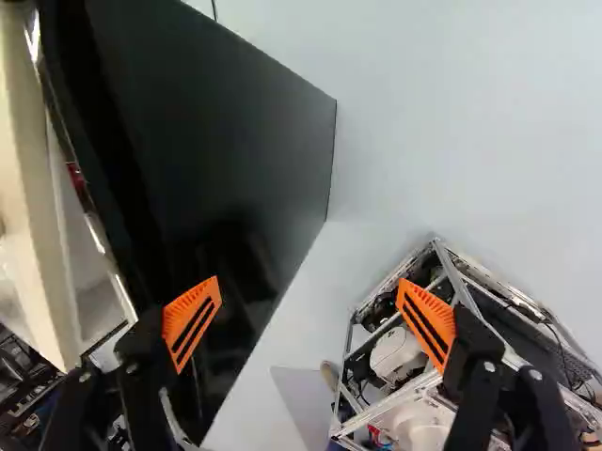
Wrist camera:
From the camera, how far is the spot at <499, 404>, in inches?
4.0 in
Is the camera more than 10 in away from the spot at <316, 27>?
yes
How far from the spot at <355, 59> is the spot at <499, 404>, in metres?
0.895 m
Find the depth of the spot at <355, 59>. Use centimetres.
72.0 cm
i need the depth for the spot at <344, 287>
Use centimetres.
108.1 cm
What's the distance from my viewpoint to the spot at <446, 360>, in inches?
4.6 in
